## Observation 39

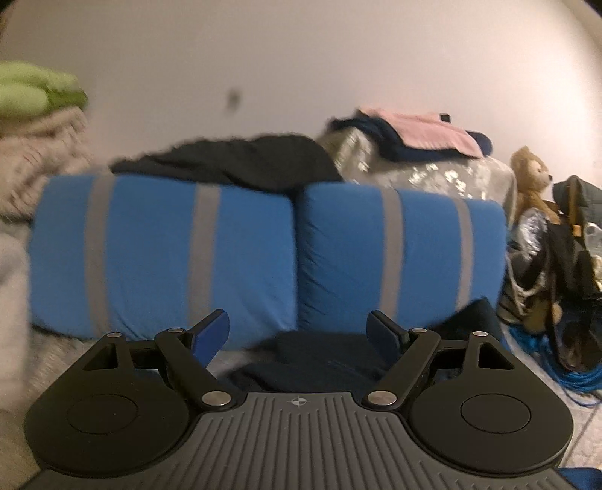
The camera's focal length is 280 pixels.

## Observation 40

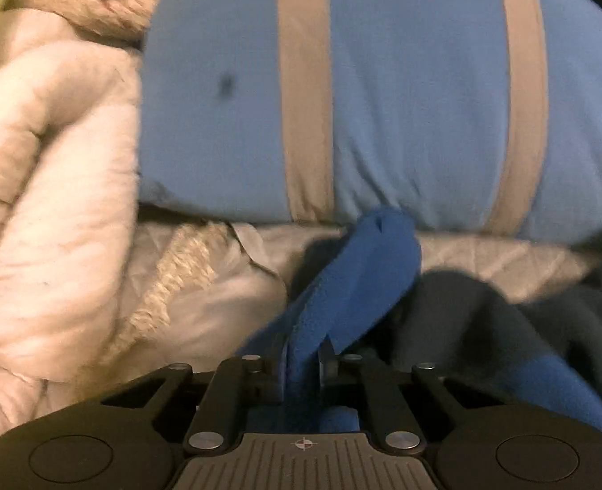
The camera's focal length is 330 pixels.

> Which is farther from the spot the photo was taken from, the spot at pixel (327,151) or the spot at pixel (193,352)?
The spot at pixel (327,151).
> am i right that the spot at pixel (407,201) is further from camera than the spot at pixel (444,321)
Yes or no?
Yes.
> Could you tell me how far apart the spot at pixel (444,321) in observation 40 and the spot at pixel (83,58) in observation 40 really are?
33.3 centimetres.
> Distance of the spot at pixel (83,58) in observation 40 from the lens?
20.1 centimetres.
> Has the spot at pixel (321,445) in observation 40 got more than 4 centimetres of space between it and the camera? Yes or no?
Yes.
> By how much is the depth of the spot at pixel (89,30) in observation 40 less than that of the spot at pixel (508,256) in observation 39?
35.3 centimetres.
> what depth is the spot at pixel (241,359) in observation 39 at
47.5 centimetres.
